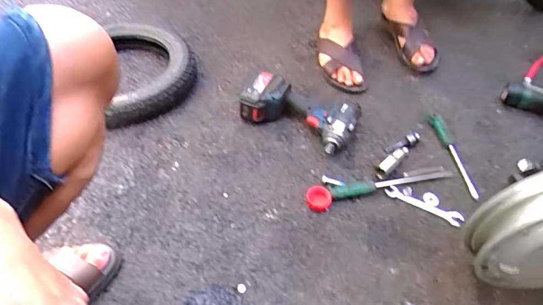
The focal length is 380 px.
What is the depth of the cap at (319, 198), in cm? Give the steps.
Opposite edges: (305, 198), (332, 198)
Physical size across the line of sight ≈ 5.2 cm
Apparent size = 332 - 305 = 27 px
Distance from the camera = focal length × physical size / apparent size = 380 × 5.2 / 27 = 73.2 cm
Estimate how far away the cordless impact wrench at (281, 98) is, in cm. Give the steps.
Opposite edges: (242, 90), (353, 133)
Physical size across the line of sight ≈ 26.2 cm
Apparent size = √((353 - 242)² + (133 - 90)²) = 119 px
Distance from the camera = focal length × physical size / apparent size = 380 × 26.2 / 119 = 83.7 cm
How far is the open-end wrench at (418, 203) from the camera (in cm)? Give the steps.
Opposite edges: (386, 187), (463, 222)
Physical size across the line of sight ≈ 16.1 cm
Apparent size = √((463 - 386)² + (222 - 187)²) = 85 px
Distance from the camera = focal length × physical size / apparent size = 380 × 16.1 / 85 = 72.0 cm
